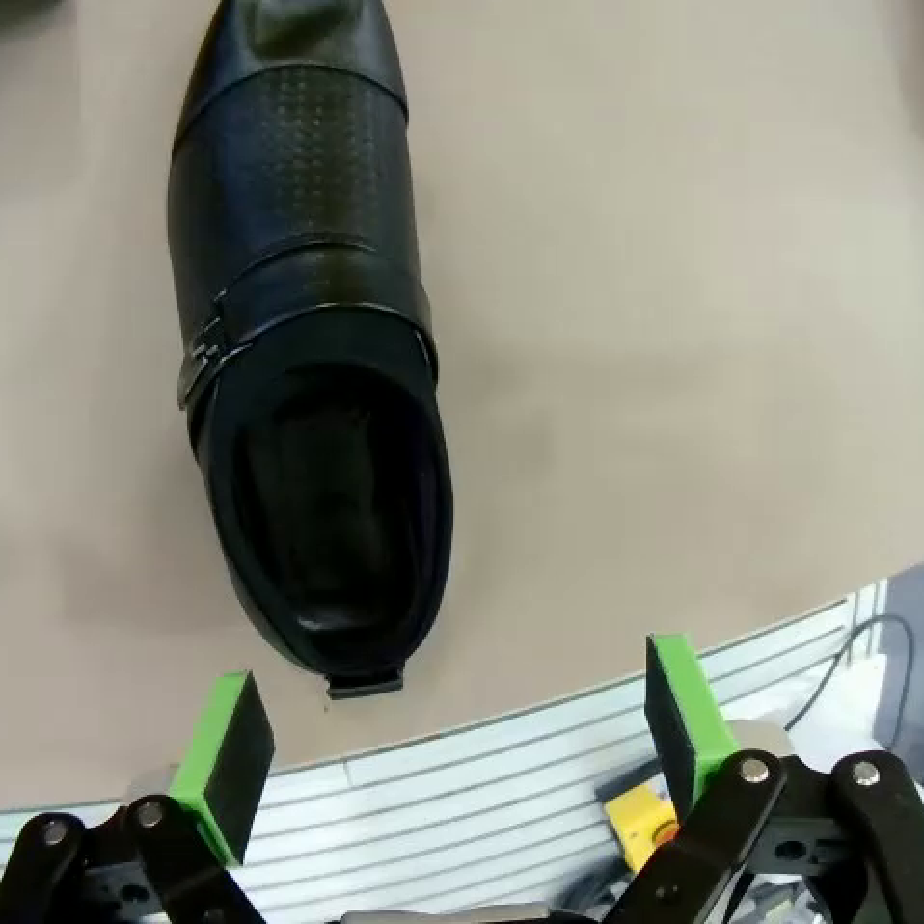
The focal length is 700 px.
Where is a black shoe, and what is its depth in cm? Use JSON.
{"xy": [309, 369], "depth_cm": 18.5}
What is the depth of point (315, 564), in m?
0.21
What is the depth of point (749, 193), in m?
0.30
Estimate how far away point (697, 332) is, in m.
0.32
